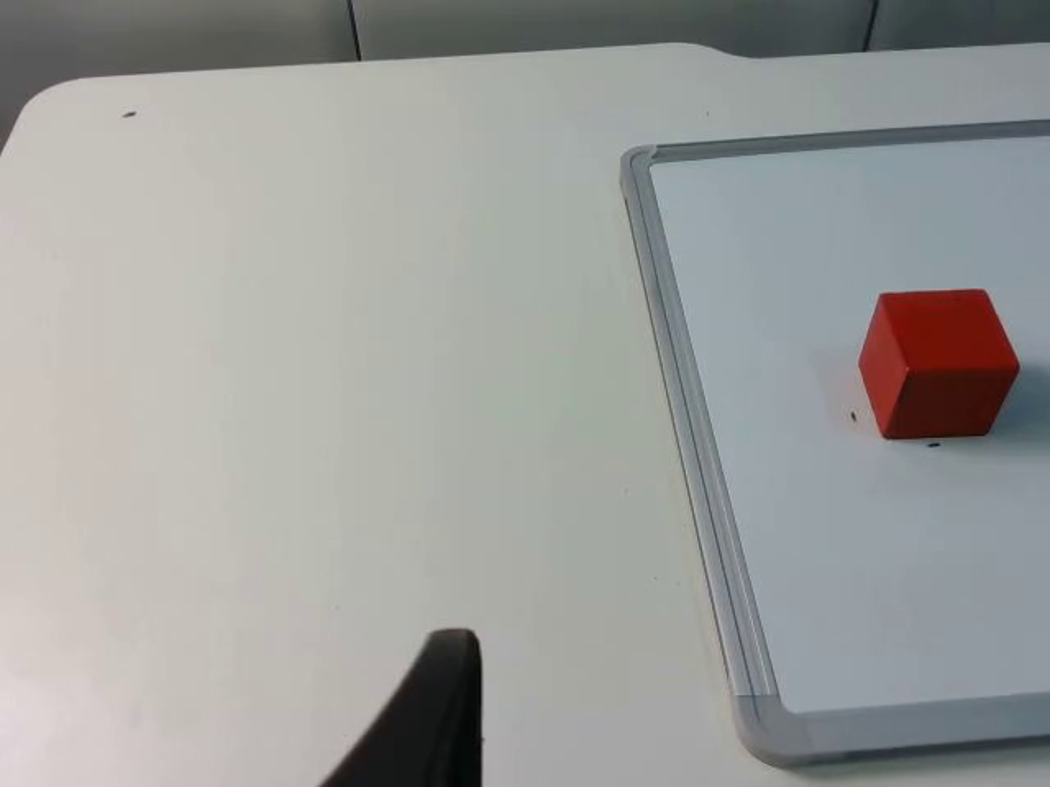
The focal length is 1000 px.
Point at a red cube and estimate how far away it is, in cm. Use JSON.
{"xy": [937, 363], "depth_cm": 44.1}
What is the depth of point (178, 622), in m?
0.431
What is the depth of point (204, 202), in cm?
62.1
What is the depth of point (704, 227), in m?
0.590
